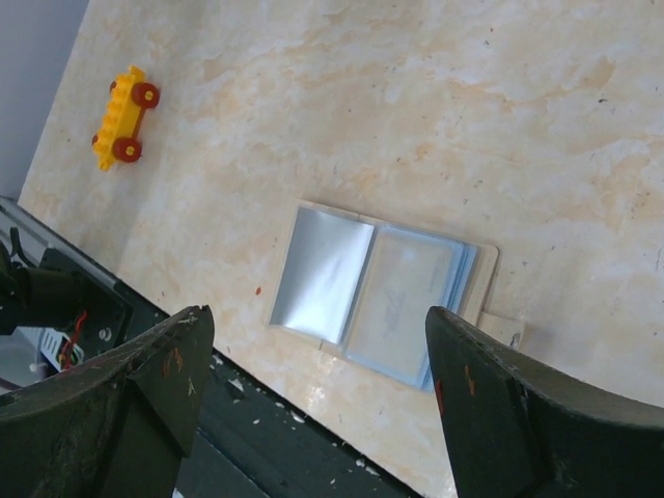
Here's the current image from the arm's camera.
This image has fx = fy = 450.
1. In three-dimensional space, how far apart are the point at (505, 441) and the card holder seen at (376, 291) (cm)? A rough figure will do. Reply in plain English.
The straight-line distance between the point at (505, 441) and the card holder seen at (376, 291) is 22 centimetres.
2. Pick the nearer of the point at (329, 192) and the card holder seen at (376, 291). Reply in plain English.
Between the point at (329, 192) and the card holder seen at (376, 291), the one closer to the camera is the card holder seen at (376, 291).
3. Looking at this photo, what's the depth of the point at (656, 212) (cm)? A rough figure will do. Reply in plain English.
Measured from the camera, the point at (656, 212) is 24 centimetres away.
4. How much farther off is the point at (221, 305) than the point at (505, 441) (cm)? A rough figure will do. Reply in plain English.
How much farther the point at (221, 305) is than the point at (505, 441) from the camera: 31 centimetres.
